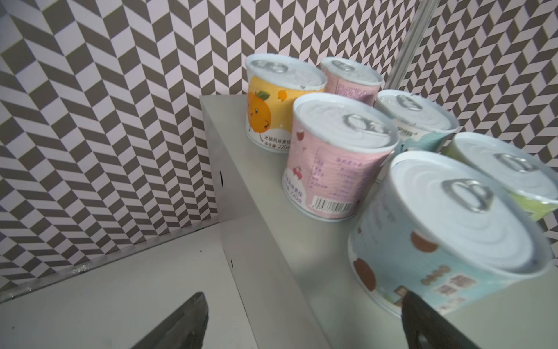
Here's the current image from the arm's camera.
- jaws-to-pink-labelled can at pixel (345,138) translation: right: 2.9 cm; up: 6.2 cm; forward: 5.3 cm
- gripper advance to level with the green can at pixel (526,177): 6.3 cm
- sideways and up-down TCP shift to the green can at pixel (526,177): right: 16.0 cm; up: 3.6 cm
